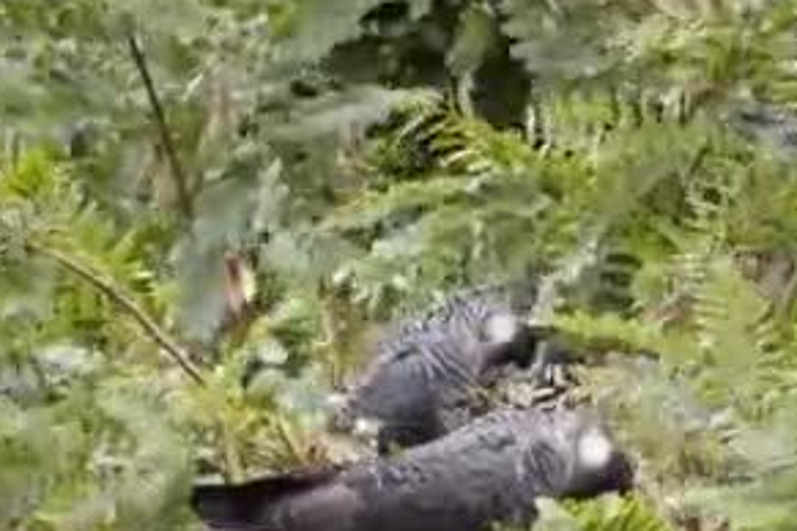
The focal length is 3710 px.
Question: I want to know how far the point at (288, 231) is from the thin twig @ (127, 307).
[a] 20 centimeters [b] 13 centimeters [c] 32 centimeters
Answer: c

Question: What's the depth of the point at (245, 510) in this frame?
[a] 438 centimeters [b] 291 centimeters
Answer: a

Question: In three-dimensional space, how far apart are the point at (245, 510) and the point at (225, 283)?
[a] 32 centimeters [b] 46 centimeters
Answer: b

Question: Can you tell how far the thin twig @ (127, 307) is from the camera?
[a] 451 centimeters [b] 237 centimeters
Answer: a

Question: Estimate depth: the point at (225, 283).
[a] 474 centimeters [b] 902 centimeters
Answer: a

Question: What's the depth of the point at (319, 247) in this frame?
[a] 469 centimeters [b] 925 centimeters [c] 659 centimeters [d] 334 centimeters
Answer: a

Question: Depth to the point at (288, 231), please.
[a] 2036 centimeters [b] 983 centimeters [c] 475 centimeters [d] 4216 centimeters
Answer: c

